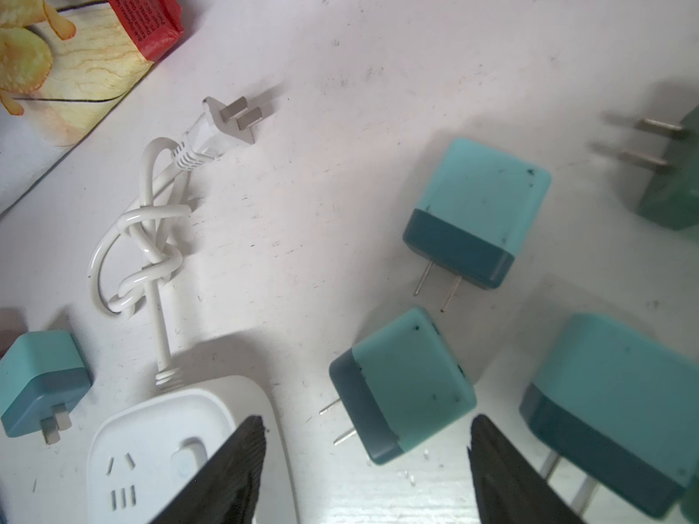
Query: Which direction, right or left, do you sweep the white socket block near (182, 450) to get it closer to the gripper, as the camera sees it?
Result: right
Query: Measuring the gap starting at the white socket block near (182, 450) and ending at the gripper, which direction would the ruler point, from the camera's view, right or left?
Result: right
